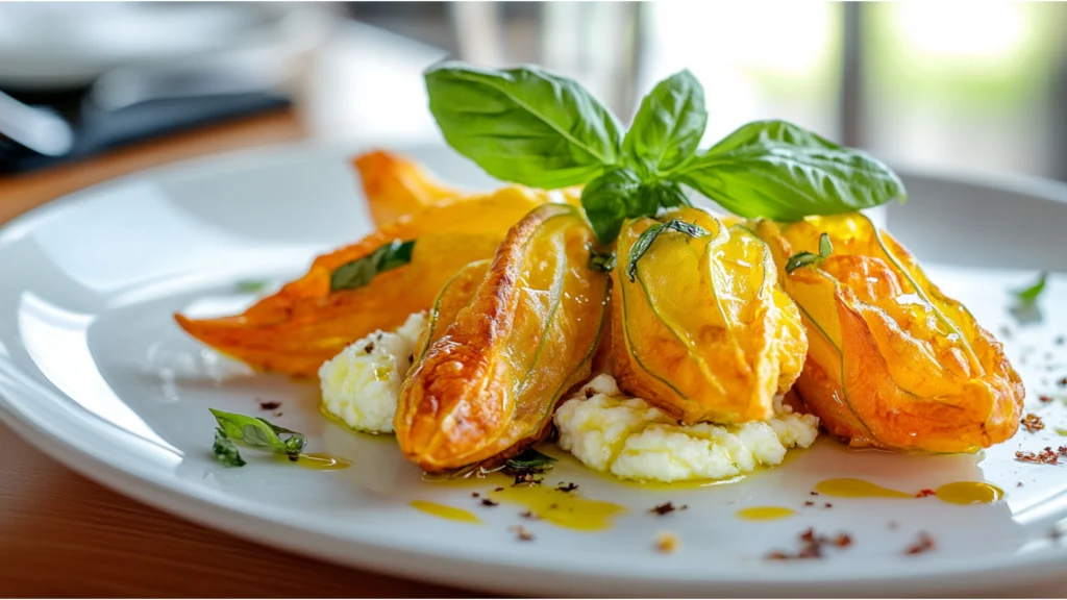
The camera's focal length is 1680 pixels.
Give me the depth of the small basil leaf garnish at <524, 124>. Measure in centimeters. 39
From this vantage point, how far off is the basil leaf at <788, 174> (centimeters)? 37
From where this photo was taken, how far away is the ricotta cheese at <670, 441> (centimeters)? 33
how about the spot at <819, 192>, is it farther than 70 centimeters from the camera No.
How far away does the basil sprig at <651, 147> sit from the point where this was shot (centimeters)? 39
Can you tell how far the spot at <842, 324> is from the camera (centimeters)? 35
